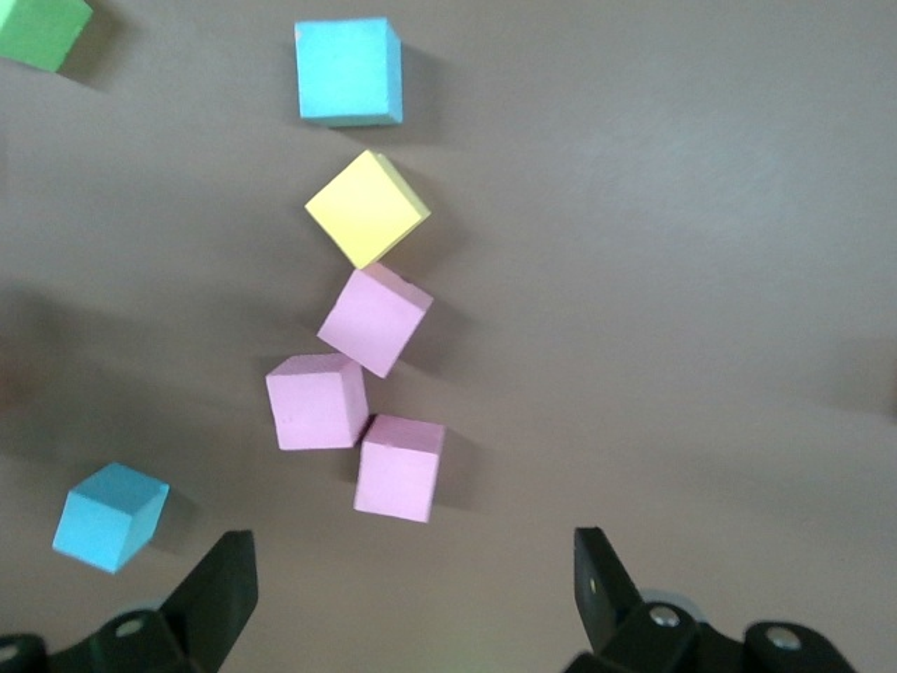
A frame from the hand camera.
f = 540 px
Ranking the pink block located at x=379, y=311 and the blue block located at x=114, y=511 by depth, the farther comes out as the blue block.
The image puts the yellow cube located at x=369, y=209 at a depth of 37.6 centimetres.
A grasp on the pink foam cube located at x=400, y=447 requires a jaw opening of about 6.1 centimetres.
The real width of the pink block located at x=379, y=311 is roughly 5.8 centimetres.
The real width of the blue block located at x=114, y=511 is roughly 8.0 centimetres.
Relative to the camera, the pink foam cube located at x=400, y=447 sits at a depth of 42.4 centimetres.
